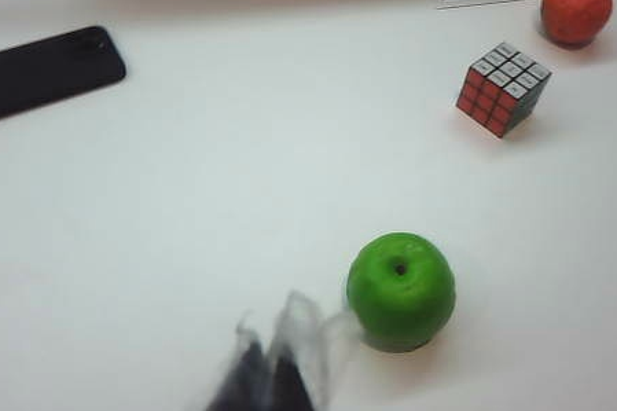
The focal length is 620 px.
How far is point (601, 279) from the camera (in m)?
0.523
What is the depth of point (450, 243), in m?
0.534
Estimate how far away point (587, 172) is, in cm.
59.6
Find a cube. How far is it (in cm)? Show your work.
Location: (505, 87)
Endpoints: (480, 123), (521, 54)
Span in the image = √((521 − 480)² + (123 − 54)²) = 80 px
True span ≈ 7.8 cm
Distance = focal length × true span / span in the image = 620 × 7.8 / 80 = 60.5 cm
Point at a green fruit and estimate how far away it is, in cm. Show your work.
Location: (399, 292)
Endpoints: (378, 238), (425, 344)
Span in the image = √((425 − 378)² + (344 − 238)²) = 116 px
True span ≈ 8.1 cm
Distance = focal length × true span / span in the image = 620 × 8.1 / 116 = 43.3 cm
